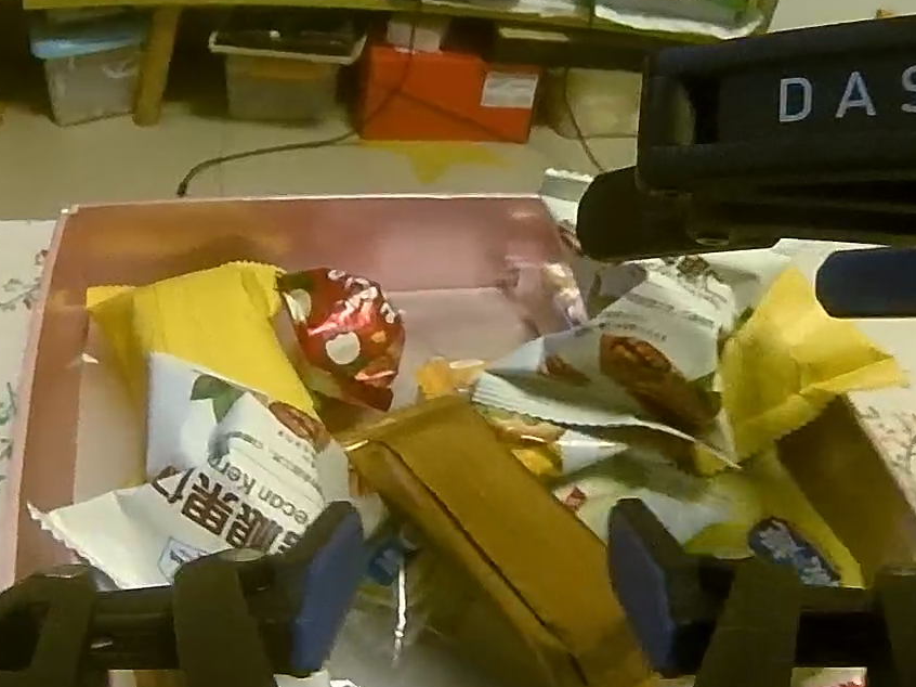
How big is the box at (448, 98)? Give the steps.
Actual span ≈ 22.8 cm
Opposite edges: (359, 90), (533, 106)
Span in pixels = √((533 - 359)² + (106 - 90)²) = 175 px
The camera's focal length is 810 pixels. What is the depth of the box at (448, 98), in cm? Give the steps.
Distance from the camera = focal length × actual span / span in pixels = 810 × 22.8 / 175 = 105.5 cm
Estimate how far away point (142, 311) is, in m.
0.229
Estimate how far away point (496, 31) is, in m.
0.962
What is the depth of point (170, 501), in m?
0.154
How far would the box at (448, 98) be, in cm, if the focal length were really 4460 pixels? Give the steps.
Distance from the camera = focal length × actual span / span in pixels = 4460 × 22.8 / 175 = 581.1 cm
